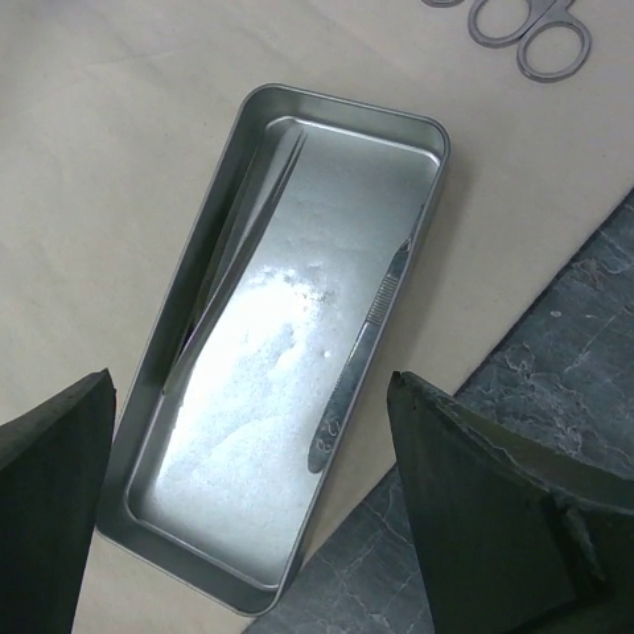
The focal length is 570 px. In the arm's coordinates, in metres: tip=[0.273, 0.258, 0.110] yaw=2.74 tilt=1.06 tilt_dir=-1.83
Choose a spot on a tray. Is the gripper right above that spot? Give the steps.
Tray: pixel (326, 181)
Spot straight below the gripper: (312, 393)
Error right in the picture ≈ 0.008 m
Error up in the picture ≈ 0.093 m
Picture right, in the arm's axes = (cos(yaw), sin(yaw)) = (cos(2.74), sin(2.74)) = (-0.920, 0.391)
Picture up, in the arm's axes = (-sin(yaw), cos(yaw)) = (-0.391, -0.920)
Move = error right · picture right + error up · picture up = 0.008 · (-0.920, 0.391) + 0.093 · (-0.391, -0.920) = (-0.044, -0.082) m
New position = tip + move = (0.273, 0.258) + (-0.044, -0.082) = (0.229, 0.176) m
Distance to move = √((-0.044)² + (-0.082)²) = 0.093 m
Lined up (within 0.02 m)? 0.093 ≥ 0.02, so no
